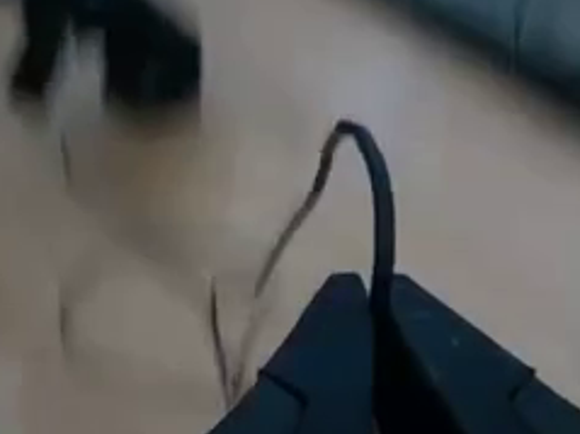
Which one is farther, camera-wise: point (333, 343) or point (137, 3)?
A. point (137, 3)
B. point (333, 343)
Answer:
A.
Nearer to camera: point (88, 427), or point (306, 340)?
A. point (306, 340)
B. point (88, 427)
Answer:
A.
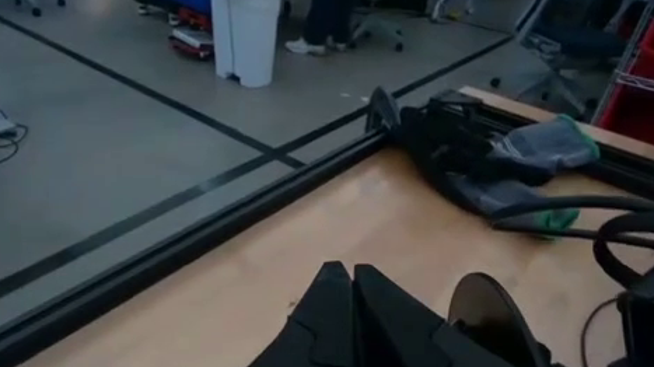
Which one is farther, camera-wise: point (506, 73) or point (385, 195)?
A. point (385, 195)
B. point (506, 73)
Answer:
B.
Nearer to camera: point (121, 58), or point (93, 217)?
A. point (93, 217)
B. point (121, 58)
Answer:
A.
